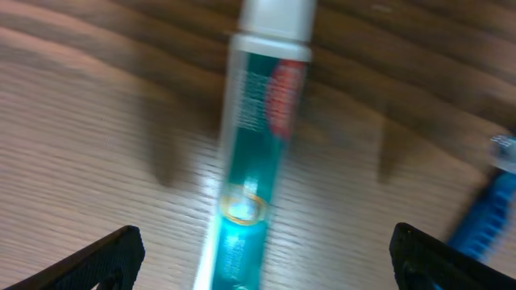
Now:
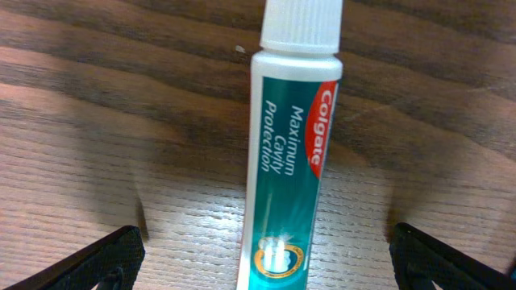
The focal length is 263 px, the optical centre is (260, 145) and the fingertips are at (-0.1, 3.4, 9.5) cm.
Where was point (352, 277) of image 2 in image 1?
[311, 243]
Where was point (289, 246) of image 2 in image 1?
[253, 195]
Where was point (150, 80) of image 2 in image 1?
[156, 50]
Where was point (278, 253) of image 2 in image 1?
[242, 200]
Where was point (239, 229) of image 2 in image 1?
[218, 188]
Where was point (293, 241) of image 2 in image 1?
[257, 192]
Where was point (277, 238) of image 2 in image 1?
[243, 187]
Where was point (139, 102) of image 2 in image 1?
[144, 67]
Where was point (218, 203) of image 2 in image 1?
[204, 162]
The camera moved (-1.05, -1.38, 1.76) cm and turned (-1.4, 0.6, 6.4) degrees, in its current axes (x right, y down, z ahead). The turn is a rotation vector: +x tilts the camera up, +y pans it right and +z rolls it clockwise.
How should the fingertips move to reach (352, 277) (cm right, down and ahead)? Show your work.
Match in image 1: (311, 243)
Lens distortion: small
Corrected for the turn = (311, 243) rotated by (1.4, -0.6, -6.4) degrees = (318, 230)
Parallax in y = 230 - 277 = -47 px
Pixels from centre = 230 - 145 = 85 px
Depth = (focal length × move down - pixels from centre × move ahead) / parallax = (263 × (-1.38) - 85 × 1.76) / (-47) = (-362.94 - 149.6) / (-47) = -512.54 / (-47) = 10.9 cm
Right of the camera = (x - centre x) × depth / focal length = (352 - 260) × 10.9 / 263 = 3.8 cm
Down from the camera = (y - centre y) × depth / focal length = (277 - 145) × 10.9 / 263 = 5.5 cm
Offset = (right, down, depth) - fingertips = (3.8, 5.5, 10.9) - (-0.1, 3.4, 9.5) = (3.9, 2.1, 1.4) cm
Would closing now pinch that exact spot? no
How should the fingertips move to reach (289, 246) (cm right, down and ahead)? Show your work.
Match in image 1: (253, 195)
Lens distortion: small
Corrected for the turn = (253, 195) rotated by (1.4, -0.6, -6.4) degrees = (256, 189)
Parallax in y = 189 - 246 = -57 px
Pixels from centre = 189 - 145 = 44 px
Depth = (focal length × move down - pixels from centre × move ahead) / parallax = (263 × (-1.38) - 44 × 1.76) / (-57) = (-362.94 - 77.44) / (-57) = -440.38 / (-57) = 7.7 cm
Right of the camera = (x - centre x) × depth / focal length = (289 - 260) × 7.7 / 263 = 0.8 cm
Down from the camera = (y - centre y) × depth / focal length = (246 - 145) × 7.7 / 263 = 3.0 cm
Offset = (right, down, depth) - fingertips = (0.8, 3.0, 7.7) - (-0.1, 3.4, 9.5) = (0.9, -0.4, -1.8) cm
Would closing now pinch that exact spot? maybe
